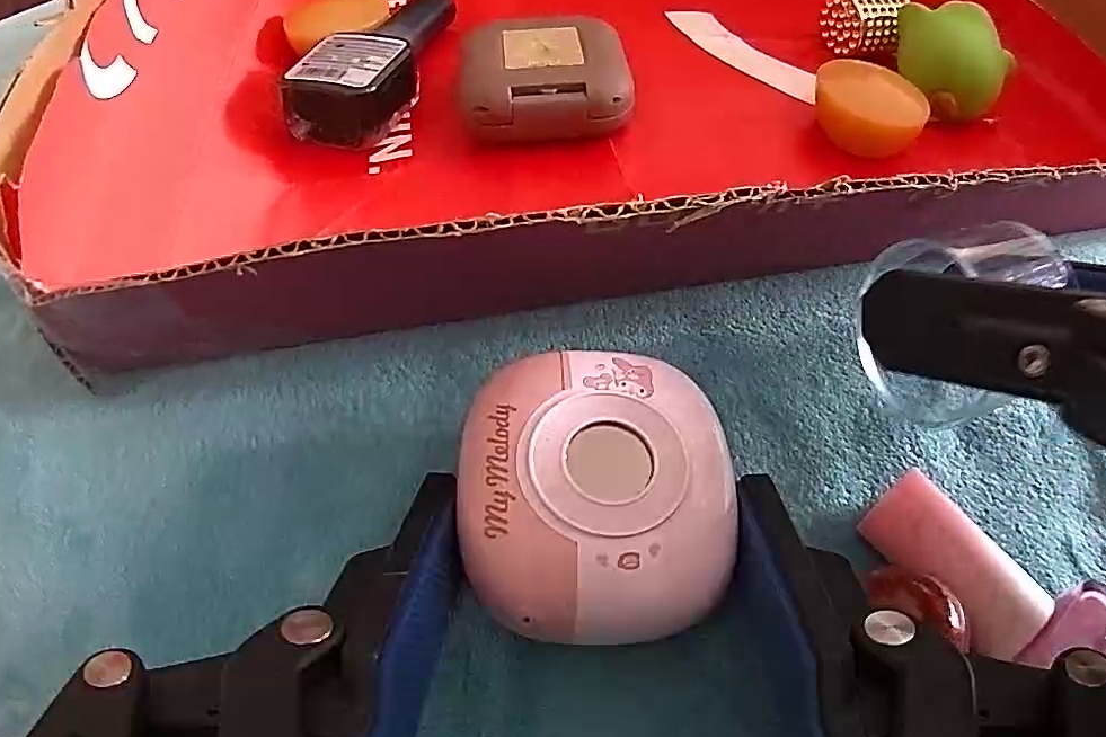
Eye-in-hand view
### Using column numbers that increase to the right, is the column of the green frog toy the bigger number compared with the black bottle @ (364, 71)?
yes

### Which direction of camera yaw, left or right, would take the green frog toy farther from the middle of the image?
left

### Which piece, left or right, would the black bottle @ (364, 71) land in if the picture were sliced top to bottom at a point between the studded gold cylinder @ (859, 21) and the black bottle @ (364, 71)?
left

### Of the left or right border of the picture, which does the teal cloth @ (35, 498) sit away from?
right

